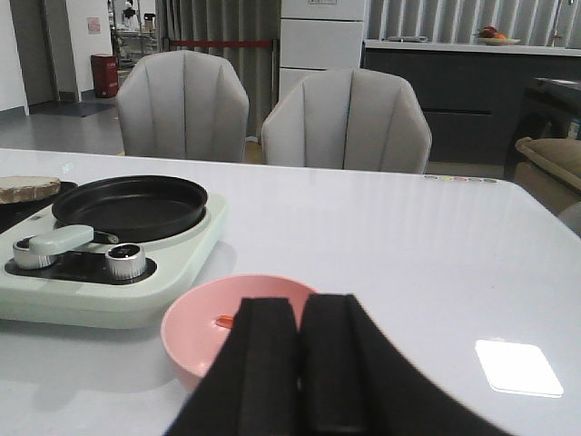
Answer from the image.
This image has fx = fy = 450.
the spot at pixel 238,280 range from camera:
39 centimeters.
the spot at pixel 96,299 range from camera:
36 centimeters.
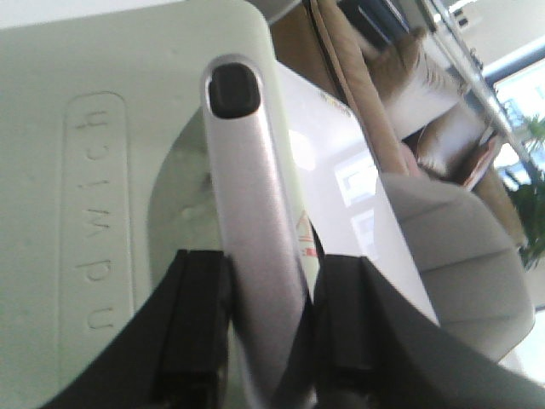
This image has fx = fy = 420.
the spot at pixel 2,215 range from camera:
16 centimeters.
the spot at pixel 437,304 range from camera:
91 centimeters.
